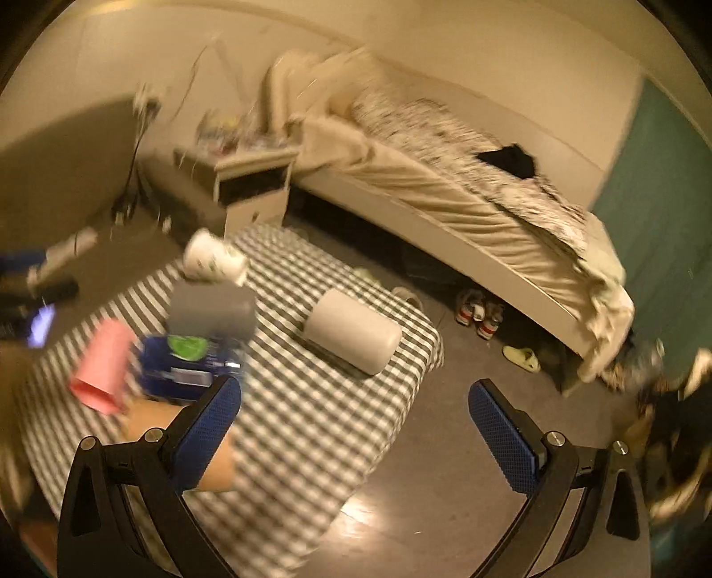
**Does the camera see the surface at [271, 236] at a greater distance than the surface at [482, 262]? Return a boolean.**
False

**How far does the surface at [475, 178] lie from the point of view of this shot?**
About 99.4 centimetres.

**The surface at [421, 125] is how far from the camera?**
About 137.5 centimetres.

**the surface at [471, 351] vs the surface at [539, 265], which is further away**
The surface at [471, 351].

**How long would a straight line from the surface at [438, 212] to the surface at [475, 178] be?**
About 22.9 centimetres.

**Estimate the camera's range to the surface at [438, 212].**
About 106.7 centimetres.

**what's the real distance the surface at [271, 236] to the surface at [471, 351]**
About 101.4 centimetres.

